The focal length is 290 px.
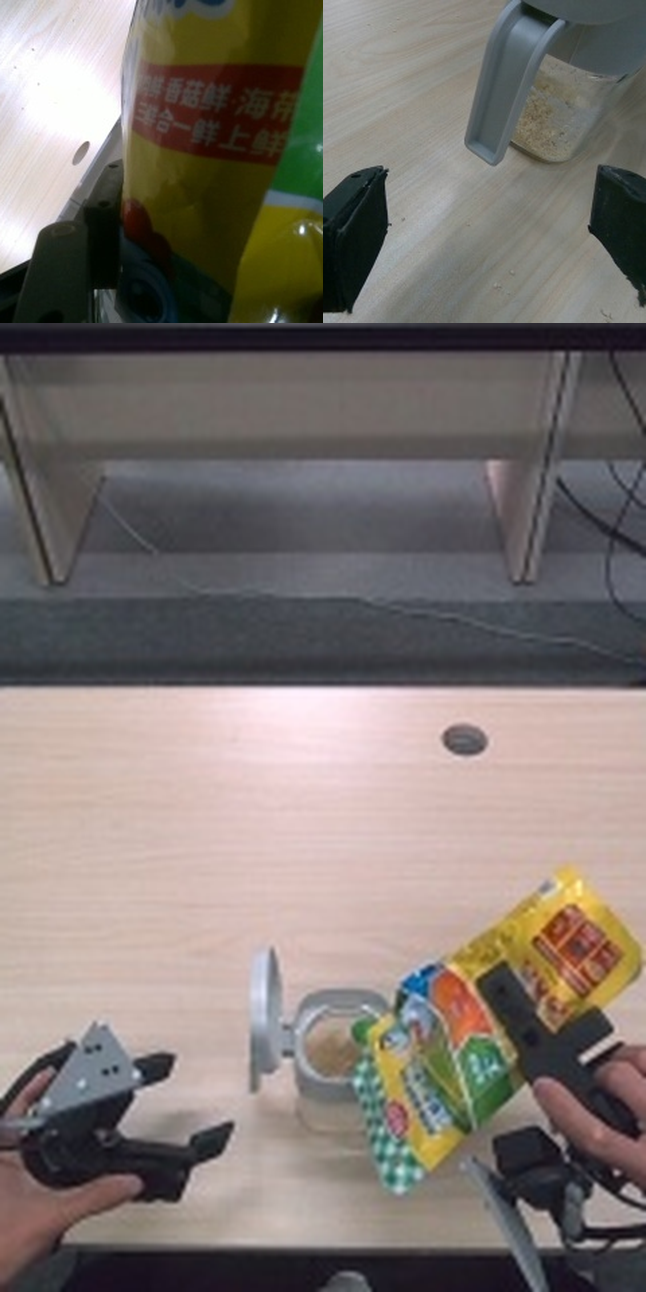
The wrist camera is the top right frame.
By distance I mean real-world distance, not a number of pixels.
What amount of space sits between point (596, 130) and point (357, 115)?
165 mm

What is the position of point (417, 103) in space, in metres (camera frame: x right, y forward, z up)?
(-0.046, 0.200, 0.041)

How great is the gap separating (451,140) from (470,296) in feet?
0.304

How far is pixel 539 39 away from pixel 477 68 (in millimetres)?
133

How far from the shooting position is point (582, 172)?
0.611ft

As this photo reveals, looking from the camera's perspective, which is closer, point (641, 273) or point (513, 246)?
point (641, 273)

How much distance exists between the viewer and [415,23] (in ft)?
0.867

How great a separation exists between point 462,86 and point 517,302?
0.151 meters

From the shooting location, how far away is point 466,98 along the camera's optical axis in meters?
0.211

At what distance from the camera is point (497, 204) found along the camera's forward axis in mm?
162

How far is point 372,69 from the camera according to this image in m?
0.214

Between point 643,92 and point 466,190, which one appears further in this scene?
point 643,92

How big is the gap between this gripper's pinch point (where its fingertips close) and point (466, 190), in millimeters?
52

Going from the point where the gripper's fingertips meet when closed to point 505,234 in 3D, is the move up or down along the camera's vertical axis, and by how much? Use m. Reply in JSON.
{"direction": "down", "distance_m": 0.030}

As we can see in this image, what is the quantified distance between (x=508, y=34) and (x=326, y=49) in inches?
6.89

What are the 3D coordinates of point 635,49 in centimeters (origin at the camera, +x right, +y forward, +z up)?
(6.4, 12.7, 4.8)

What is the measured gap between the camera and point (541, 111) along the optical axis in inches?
6.23

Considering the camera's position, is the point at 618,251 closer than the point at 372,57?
Yes

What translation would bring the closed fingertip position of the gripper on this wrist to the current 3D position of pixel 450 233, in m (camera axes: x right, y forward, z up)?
(-0.020, 0.032, -0.029)

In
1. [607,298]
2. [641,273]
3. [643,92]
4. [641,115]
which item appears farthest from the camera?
[643,92]

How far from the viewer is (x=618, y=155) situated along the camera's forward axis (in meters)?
0.201

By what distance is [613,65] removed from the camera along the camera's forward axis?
12.9 centimetres

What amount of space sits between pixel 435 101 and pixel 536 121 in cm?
7.7

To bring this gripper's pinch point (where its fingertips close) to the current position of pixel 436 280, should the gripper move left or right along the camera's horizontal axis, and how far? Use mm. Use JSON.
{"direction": "left", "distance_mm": 24}

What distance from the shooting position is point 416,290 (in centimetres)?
12.7

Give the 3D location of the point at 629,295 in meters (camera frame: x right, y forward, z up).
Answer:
(0.069, 0.143, -0.064)

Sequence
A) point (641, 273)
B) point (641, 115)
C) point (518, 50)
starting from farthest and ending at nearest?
point (641, 115) > point (518, 50) > point (641, 273)
